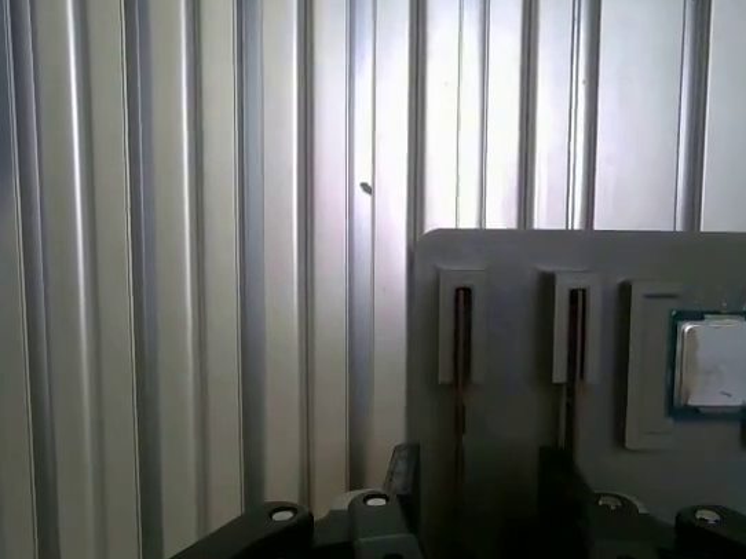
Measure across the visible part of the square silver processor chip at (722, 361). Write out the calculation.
Real size ≈ 3.3 cm
Edge pixels: (719, 410), (725, 315)
Size in the image = √((725 − 719)² + (410 − 315)²) = 95 px
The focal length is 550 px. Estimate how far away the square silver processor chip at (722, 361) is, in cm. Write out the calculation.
Distance from the camera = focal length × real size / size in the image = 550 × 3.3 / 95 = 19.1 cm
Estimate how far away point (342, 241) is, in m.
0.198
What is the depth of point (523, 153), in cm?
19.5
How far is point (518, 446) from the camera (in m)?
0.195
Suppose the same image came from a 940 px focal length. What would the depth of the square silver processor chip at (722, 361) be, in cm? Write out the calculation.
Distance from the camera = focal length × real size / size in the image = 940 × 3.3 / 95 = 32.7 cm
